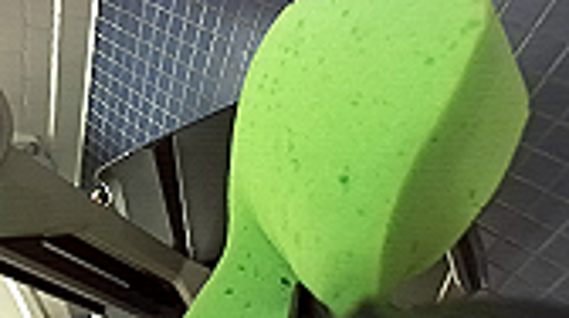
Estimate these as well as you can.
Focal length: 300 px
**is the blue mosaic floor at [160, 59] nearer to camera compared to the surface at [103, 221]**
No.

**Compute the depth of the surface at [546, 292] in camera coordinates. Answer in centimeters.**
Around 52.2 cm.

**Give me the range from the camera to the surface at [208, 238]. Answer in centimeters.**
Around 51.4 cm.

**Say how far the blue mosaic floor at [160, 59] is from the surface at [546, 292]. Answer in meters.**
Around 1.015 m.

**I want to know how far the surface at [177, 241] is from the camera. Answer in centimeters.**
Around 53.2 cm.

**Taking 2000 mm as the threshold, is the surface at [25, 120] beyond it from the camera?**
No.

